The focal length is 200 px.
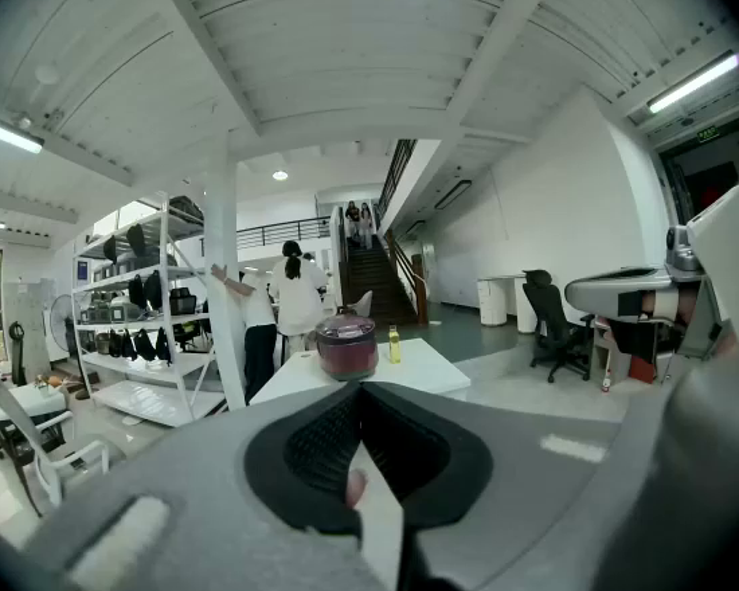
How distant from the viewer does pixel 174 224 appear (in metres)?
1.250

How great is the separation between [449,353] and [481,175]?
9.914 feet

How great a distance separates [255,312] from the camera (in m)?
1.626

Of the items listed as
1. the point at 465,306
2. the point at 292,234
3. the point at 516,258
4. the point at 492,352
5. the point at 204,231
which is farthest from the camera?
the point at 292,234

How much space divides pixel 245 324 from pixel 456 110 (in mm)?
2951

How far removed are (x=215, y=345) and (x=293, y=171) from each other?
637.2cm

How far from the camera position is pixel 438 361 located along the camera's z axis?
84.9cm

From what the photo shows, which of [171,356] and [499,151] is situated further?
[499,151]

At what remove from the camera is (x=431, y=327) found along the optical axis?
3367 mm

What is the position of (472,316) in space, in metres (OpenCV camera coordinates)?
(1.941, 0.406, 3.635)

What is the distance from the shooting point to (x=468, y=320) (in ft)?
11.125

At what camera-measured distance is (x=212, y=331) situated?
58.67 inches

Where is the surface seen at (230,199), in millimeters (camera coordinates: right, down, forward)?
(-1322, -912, 1556)

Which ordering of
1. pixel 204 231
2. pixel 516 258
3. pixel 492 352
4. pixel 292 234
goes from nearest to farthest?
pixel 204 231 < pixel 492 352 < pixel 516 258 < pixel 292 234

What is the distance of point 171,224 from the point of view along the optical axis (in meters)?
1.228

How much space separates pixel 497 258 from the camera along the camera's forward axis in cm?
305.7

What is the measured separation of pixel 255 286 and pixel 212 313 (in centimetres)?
45.7

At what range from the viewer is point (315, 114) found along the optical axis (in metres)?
1.472

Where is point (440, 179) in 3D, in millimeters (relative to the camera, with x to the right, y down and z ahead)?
(1273, -2035, 3176)

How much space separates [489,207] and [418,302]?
2076mm

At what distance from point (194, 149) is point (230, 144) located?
51.2cm

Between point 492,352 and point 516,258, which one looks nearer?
point 492,352

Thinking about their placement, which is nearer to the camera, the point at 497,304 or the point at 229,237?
the point at 229,237
